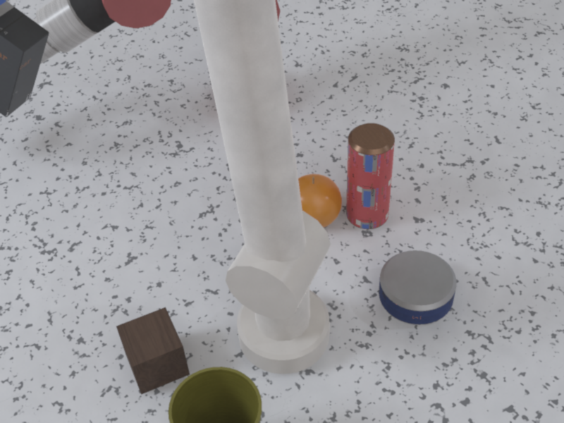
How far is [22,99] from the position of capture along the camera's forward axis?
76.9cm

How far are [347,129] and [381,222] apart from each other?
0.188 metres

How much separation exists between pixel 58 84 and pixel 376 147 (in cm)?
55.9

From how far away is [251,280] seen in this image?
2.498 ft

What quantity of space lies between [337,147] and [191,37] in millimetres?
347

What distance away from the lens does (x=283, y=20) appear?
130.3 cm

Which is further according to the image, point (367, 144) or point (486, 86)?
point (486, 86)

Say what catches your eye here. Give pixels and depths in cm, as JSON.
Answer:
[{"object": "cube", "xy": [154, 350], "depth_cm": 82.0}]

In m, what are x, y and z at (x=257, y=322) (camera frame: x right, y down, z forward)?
(-0.026, 0.117, 0.847)

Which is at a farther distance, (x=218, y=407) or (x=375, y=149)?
(x=375, y=149)

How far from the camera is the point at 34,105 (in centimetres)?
118.3

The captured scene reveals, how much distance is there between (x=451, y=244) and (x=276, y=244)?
12.47 inches

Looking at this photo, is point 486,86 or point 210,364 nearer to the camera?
point 210,364

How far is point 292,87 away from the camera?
3.893ft

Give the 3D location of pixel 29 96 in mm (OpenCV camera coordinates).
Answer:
(-245, -112, 781)

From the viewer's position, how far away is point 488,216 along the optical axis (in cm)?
99.7

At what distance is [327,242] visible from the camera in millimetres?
800

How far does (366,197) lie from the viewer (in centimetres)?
94.5
